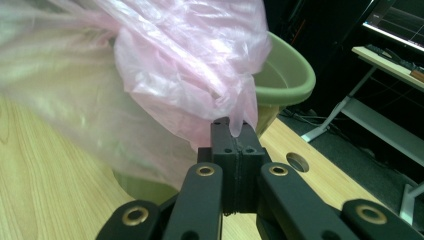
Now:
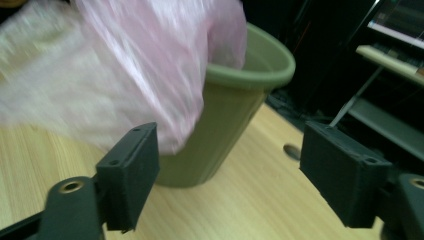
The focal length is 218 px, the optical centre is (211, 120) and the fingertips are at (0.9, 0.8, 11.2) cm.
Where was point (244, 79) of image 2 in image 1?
[264, 99]
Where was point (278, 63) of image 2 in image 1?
[296, 76]
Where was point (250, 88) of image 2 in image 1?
[269, 108]
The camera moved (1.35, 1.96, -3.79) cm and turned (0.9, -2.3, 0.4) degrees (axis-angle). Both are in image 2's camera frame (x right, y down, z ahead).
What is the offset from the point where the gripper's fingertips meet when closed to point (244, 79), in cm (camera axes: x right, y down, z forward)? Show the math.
In image 1: (264, 99)
Lens distortion: small
Without the rotation = (264, 99) rotated by (-0.9, 2.3, -0.4) degrees = (273, 102)
Disparity in x = 273 − 244 = 29 px
Pixels from centre = 273 − 211 = 62 px
Depth = (focal length × move right − pixels from centre × move ahead) ÷ disparity = (218 × 1.35 − 62 × (-3.79)) ÷ 29 = (294.3 − (-234.98)) ÷ 29 = 529.28 ÷ 29 = 18.3 cm
Right of the camera = (x − centre x) × depth ÷ focal length = (244 − 211) × 18.3 ÷ 218 = 2.8 cm
Down from the camera = (y − centre y) × depth ÷ focal length = (79 − 120) × 18.3 ÷ 218 = -3.4 cm
Offset = (right, down, depth) − fingertips = (2.8, -3.4, 18.3) − (0.9, 0.8, 11.2) = (1.9, -4.2, 7.1) cm
Would closing now pinch that exact spot? no
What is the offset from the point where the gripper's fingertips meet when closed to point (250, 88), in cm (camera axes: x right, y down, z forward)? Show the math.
In image 1: (269, 108)
Lens distortion: small
Without the rotation = (269, 108) rotated by (-0.9, 2.3, -0.4) degrees = (278, 111)
Disparity in x = 278 − 250 = 28 px
Pixels from centre = 278 − 211 = 67 px
Depth = (focal length × move right − pixels from centre × move ahead) ÷ disparity = (218 × 1.35 − 67 × (-3.79)) ÷ 28 = (294.3 − (-253.93)) ÷ 28 = 548.23 ÷ 28 = 19.6 cm
Right of the camera = (x − centre x) × depth ÷ focal length = (250 − 211) × 19.6 ÷ 218 = 3.5 cm
Down from the camera = (y − centre y) × depth ÷ focal length = (88 − 120) × 19.6 ÷ 218 = -2.9 cm
Offset = (right, down, depth) − fingertips = (3.5, -2.9, 19.6) − (0.9, 0.8, 11.2) = (2.6, -3.7, 8.4) cm
Would closing now pinch that exact spot? no
